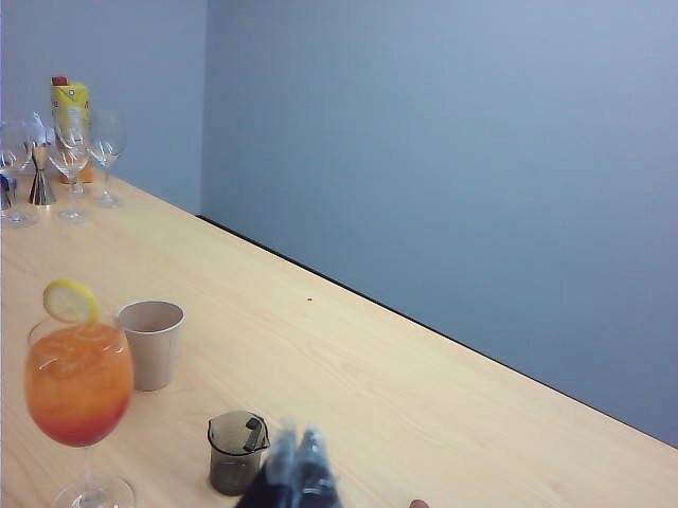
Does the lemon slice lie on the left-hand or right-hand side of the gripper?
Left.

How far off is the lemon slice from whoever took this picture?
38.3 centimetres.

